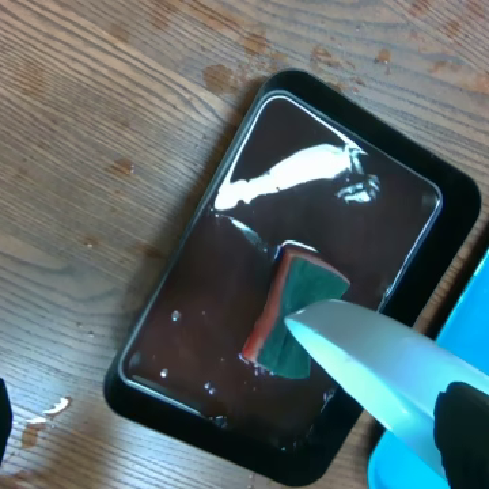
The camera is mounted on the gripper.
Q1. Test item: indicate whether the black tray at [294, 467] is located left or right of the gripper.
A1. right

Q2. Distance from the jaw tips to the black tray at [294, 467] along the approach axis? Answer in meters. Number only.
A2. 0.173

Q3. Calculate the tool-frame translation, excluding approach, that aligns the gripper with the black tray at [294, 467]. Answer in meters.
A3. right 0.057; down 0.250

